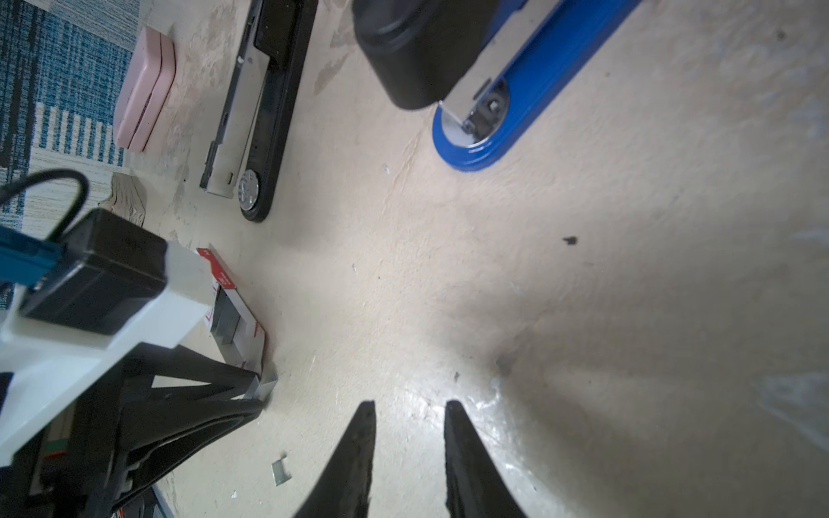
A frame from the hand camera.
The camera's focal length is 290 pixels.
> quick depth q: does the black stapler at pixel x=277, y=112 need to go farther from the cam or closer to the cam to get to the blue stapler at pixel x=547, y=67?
Closer
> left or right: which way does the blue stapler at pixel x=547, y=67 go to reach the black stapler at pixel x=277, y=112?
Left
